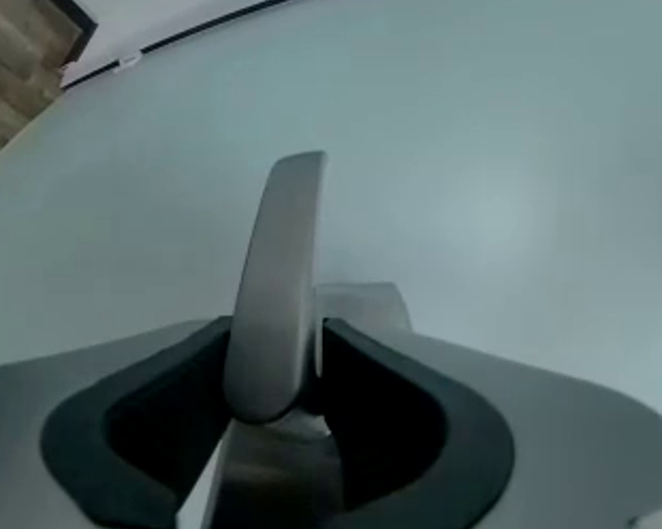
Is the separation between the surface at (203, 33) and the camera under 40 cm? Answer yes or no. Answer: No
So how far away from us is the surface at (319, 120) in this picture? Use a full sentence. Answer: The surface at (319, 120) has a depth from the camera of 44.6 cm.
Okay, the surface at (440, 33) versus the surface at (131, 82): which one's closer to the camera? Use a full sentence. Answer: Of the surface at (440, 33) and the surface at (131, 82), nearest the camera position is the surface at (440, 33).
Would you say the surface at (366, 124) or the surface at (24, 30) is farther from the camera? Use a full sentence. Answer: Of the surface at (366, 124) and the surface at (24, 30), the one sitting further away is the surface at (24, 30).
